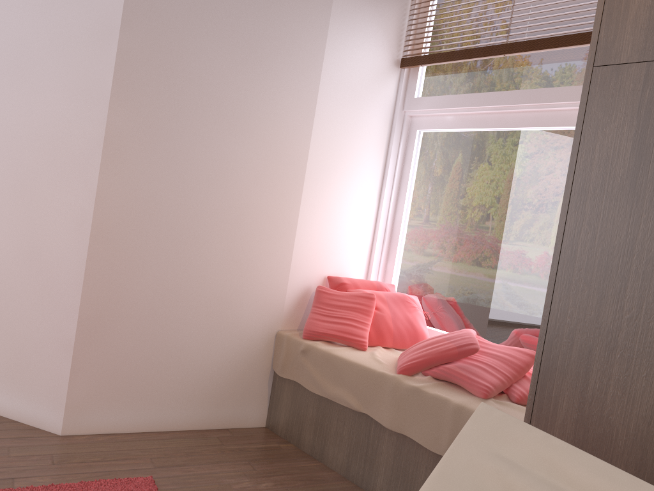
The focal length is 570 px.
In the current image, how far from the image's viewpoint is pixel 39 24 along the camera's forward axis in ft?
8.58

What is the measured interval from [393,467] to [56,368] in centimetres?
156

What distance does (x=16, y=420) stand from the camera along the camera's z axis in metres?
2.62

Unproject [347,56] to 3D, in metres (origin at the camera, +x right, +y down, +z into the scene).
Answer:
(0.11, -1.03, 3.08)

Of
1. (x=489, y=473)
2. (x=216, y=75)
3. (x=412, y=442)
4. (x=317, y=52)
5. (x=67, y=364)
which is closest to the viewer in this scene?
(x=489, y=473)

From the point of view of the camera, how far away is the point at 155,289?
2679 millimetres

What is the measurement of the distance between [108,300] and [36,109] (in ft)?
3.10

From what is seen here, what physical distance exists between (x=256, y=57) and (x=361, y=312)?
139 cm

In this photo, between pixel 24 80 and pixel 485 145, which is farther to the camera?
pixel 485 145

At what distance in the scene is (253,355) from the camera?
2.96 metres

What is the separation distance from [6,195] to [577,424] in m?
2.59

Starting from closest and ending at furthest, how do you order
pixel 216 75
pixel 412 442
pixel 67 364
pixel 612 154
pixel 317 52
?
1. pixel 612 154
2. pixel 412 442
3. pixel 67 364
4. pixel 216 75
5. pixel 317 52

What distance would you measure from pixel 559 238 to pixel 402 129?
163 cm

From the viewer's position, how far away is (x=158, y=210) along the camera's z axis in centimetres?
264

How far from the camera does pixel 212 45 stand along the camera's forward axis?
268cm

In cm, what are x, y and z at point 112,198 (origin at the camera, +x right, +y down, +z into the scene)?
(-96, -21, 254)

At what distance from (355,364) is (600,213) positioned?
1.23 m

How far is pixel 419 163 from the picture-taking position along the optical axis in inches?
132

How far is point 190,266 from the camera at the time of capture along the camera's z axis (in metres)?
2.75

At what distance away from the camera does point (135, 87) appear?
254cm

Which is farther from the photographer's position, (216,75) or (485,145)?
(485,145)

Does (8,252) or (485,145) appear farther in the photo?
(485,145)

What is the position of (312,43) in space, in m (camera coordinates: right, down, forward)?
(-0.07, -1.04, 2.93)
